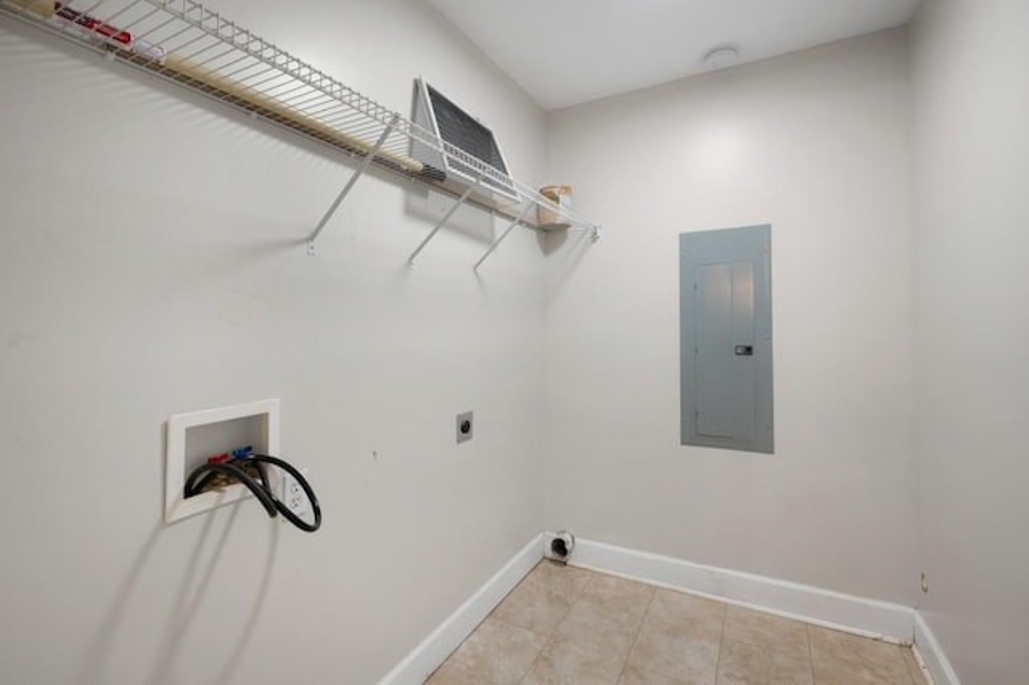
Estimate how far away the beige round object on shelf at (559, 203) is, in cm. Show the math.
Opposite edges: (555, 184), (555, 229)
Actual span: about 22.7 cm
Span in pixels = 229 - 184 = 45 px
Focal length: about 470 px
Depth = focal length * actual span / span in pixels = 470 * 22.7 / 45 = 237.1 cm
